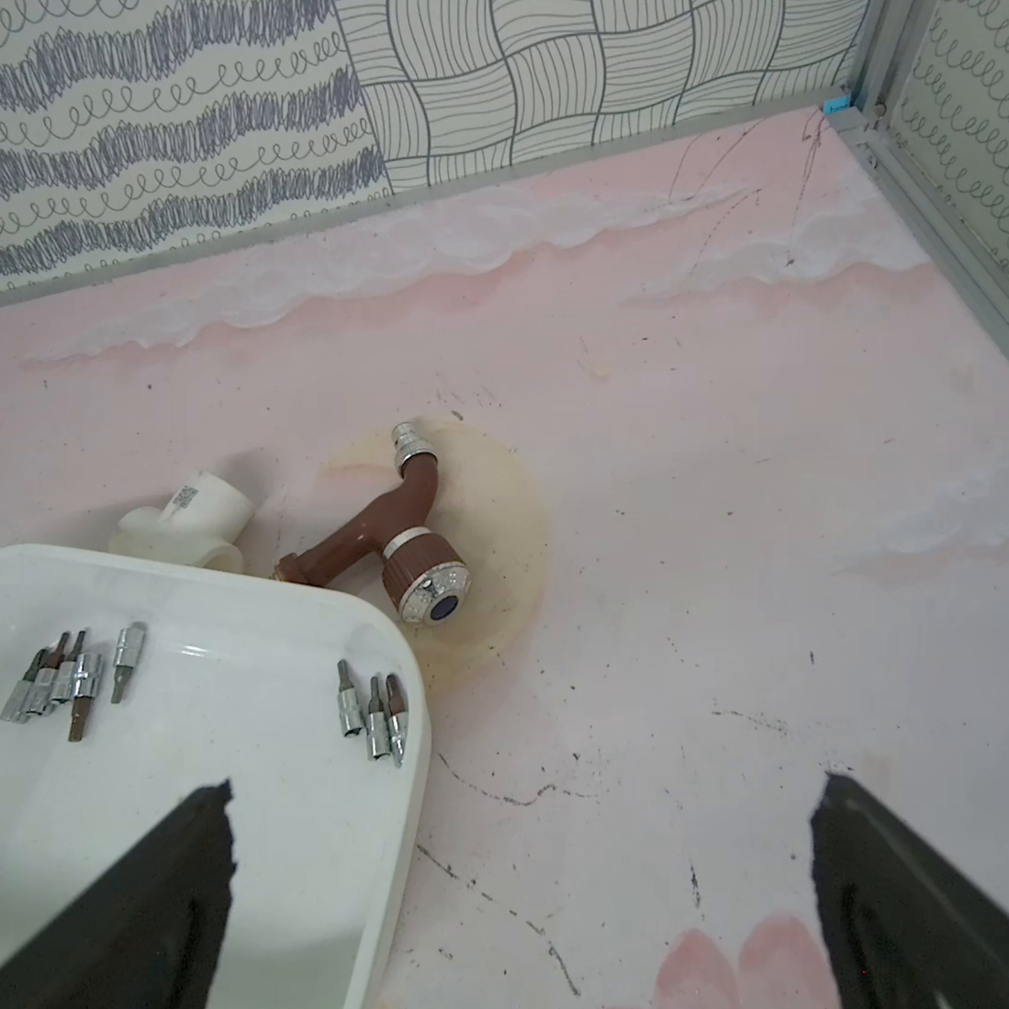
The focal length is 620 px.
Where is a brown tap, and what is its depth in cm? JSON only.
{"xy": [404, 543], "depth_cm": 29.6}
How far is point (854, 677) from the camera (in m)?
0.277
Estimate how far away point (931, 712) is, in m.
0.267
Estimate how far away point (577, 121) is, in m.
0.484
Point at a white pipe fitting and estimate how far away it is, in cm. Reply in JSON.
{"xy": [191, 516], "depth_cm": 31.4}
